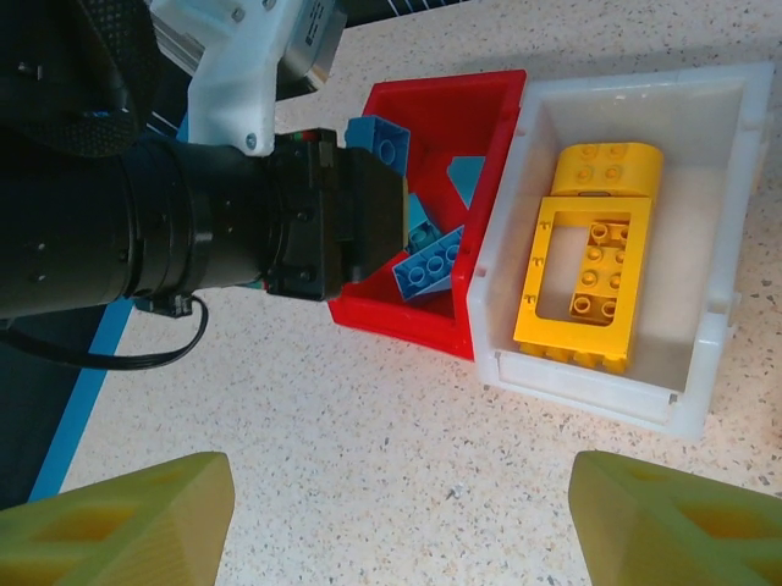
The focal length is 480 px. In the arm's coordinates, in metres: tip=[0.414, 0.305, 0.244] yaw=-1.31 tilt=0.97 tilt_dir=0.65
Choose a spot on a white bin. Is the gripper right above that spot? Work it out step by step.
White bin: at (704, 115)
Where the gripper would land: (591, 491)
Offset right in the picture ≈ 0.097 m
Offset up in the picture ≈ 0.183 m
Picture right, in the arm's axes = (cos(yaw), sin(yaw)) = (cos(-1.31), sin(-1.31)) = (0.258, -0.966)
Picture up, in the arm's axes = (-sin(yaw), cos(yaw)) = (0.966, 0.258)
Move = offset right * picture right + offset up * picture up = 0.097 * (0.258, -0.966) + 0.183 * (0.966, 0.258) = (0.202, -0.046) m
Target = tip + move = (0.414, 0.305) + (0.202, -0.046) = (0.616, 0.259) m
Length of the move = sqrt(0.202^2 + (-0.046)^2) = 0.207 m
Lined up (within 0.02 m)? 0.207 >= 0.02, so no
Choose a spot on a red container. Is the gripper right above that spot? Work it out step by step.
Red container: at (455, 116)
Where the gripper would land: (591, 491)
Offset right in the picture ≈ -0.044 m
Offset up in the picture ≈ 0.254 m
Picture right, in the arm's axes = (cos(yaw), sin(yaw)) = (cos(-1.31), sin(-1.31)) = (0.258, -0.966)
Picture up, in the arm's axes = (-sin(yaw), cos(yaw)) = (0.966, 0.258)
Move = offset right * picture right + offset up * picture up = -0.044 * (0.258, -0.966) + 0.254 * (0.966, 0.258) = (0.234, 0.108) m
Target = tip + move = (0.414, 0.305) + (0.234, 0.108) = (0.648, 0.413) m
Length of the move = sqrt(0.234^2 + 0.108^2) = 0.258 m
Lined up (within 0.02 m)? 0.258 >= 0.02, so no
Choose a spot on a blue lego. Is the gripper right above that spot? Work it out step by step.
Blue lego: at (370, 133)
Where the gripper would land: (591, 491)
Offset right in the picture ≈ -0.057 m
Offset up in the picture ≈ 0.170 m
Picture right, in the arm's axes = (cos(yaw), sin(yaw)) = (cos(-1.31), sin(-1.31)) = (0.258, -0.966)
Picture up, in the arm's axes = (-sin(yaw), cos(yaw)) = (0.966, 0.258)
Move = offset right * picture right + offset up * picture up = -0.057 * (0.258, -0.966) + 0.170 * (0.966, 0.258) = (0.150, 0.099) m
Target = tip + move = (0.414, 0.305) + (0.150, 0.099) = (0.564, 0.404) m
Length of the move = sqrt(0.150^2 + 0.099^2) = 0.180 m
Lined up (within 0.02 m)? 0.180 >= 0.02, so no
